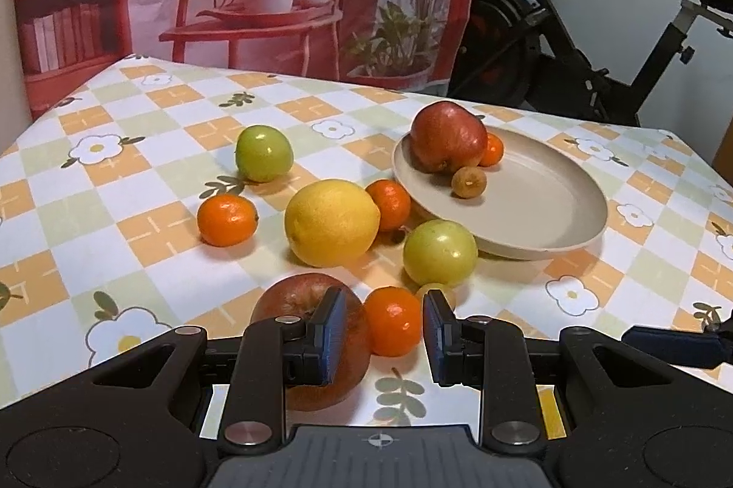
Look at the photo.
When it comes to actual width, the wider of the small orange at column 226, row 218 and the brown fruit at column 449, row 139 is the brown fruit.
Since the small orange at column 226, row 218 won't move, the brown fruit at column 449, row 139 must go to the left in the image to meet it.
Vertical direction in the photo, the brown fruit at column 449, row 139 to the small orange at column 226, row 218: down.
